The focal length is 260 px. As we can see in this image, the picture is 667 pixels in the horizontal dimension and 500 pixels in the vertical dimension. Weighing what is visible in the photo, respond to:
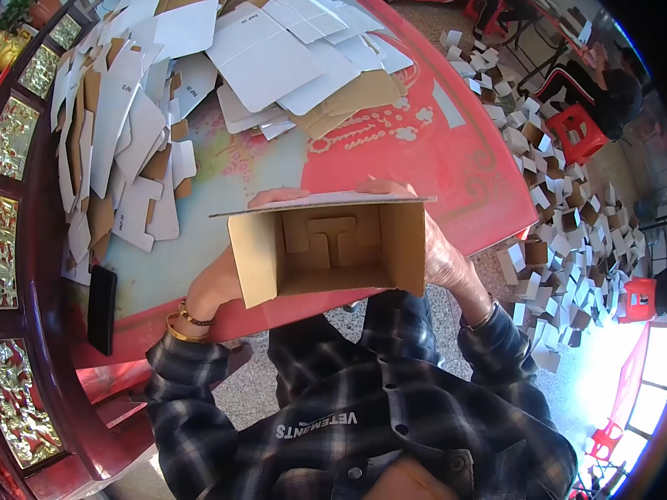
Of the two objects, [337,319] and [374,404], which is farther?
[337,319]

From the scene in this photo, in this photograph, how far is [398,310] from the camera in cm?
58.3

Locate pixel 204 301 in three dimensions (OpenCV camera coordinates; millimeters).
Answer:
(-144, 59, 258)

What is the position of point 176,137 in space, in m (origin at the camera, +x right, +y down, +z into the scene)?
(-0.218, -0.164, 0.289)

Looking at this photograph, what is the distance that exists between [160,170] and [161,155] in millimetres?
22

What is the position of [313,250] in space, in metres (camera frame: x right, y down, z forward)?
(-0.023, 0.001, 0.298)

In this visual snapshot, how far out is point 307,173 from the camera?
33.3 cm

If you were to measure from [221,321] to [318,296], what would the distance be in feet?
0.42

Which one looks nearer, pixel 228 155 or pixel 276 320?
pixel 276 320

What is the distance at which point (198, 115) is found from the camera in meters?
0.35

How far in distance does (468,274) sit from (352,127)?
251 millimetres

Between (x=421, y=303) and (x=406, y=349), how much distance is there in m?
0.15

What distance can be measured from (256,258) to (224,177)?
19.2cm

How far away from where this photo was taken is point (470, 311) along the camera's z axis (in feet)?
0.94

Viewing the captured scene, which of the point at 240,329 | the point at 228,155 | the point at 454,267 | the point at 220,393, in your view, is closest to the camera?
the point at 454,267

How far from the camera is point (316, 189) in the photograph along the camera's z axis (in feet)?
1.07

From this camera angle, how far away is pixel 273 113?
314 mm

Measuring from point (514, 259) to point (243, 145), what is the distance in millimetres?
1246

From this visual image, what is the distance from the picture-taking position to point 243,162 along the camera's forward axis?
0.34m

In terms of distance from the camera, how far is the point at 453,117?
334 millimetres

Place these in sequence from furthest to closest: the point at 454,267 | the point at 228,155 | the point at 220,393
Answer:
the point at 220,393, the point at 228,155, the point at 454,267

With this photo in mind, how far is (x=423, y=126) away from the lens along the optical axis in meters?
0.34

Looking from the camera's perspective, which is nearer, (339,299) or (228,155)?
(339,299)
